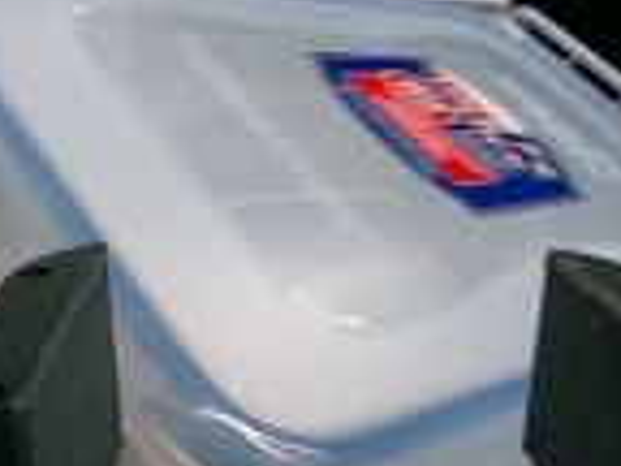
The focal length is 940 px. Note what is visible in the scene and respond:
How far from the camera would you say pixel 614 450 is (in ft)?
0.31

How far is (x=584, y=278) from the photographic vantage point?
0.360 ft

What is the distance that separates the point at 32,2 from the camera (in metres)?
0.25

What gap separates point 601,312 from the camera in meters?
0.10

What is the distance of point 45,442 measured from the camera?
8.0cm
